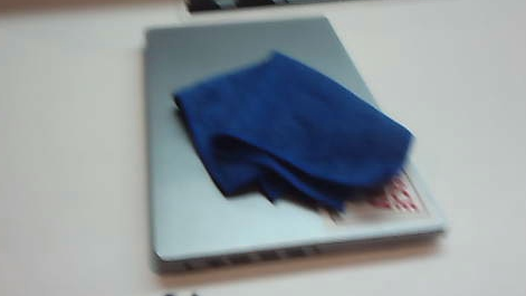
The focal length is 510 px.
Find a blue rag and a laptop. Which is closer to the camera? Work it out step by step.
Blue rag: pixel (277, 130), depth ≈ 42.9 cm
Laptop: pixel (202, 228), depth ≈ 38.9 cm
Compare the depths: 38.9 < 42.9
Closer to the camera: laptop
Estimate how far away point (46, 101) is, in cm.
54.0
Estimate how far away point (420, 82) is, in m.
0.563
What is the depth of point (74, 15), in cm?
67.8
